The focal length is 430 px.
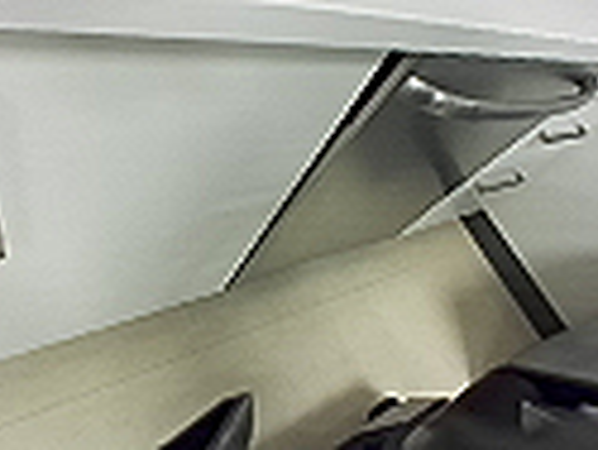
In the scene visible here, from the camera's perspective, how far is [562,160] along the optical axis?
1.375m

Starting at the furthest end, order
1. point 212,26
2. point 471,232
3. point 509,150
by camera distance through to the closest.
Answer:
1. point 471,232
2. point 509,150
3. point 212,26

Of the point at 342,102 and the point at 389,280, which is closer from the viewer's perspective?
the point at 342,102

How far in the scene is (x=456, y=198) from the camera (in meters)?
1.312

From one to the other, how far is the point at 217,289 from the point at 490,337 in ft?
3.247

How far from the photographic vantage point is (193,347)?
1047mm

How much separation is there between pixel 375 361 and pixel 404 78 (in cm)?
92.2

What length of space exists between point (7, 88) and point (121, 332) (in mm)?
763

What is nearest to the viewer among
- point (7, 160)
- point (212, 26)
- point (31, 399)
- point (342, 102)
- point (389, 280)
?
point (212, 26)

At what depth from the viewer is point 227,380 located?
1038mm

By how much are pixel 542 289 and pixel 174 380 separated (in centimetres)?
128.0

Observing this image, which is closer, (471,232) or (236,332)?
(236,332)

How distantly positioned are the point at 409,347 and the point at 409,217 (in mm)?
400

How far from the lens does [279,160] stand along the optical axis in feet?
2.049

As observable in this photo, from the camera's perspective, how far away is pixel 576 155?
1.339 metres

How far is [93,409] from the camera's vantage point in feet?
2.961

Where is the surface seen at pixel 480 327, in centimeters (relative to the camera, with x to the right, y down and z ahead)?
(62.9, 35.6, 148.5)

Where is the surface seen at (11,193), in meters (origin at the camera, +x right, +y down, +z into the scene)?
(-0.293, -0.032, 0.451)

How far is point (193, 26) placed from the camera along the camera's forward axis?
0.330 meters

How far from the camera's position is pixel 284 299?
1.220m

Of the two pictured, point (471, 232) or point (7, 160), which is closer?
point (7, 160)

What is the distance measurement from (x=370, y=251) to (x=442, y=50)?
1.012 metres

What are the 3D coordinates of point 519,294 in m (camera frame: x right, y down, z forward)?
(0.821, 0.259, 1.598)
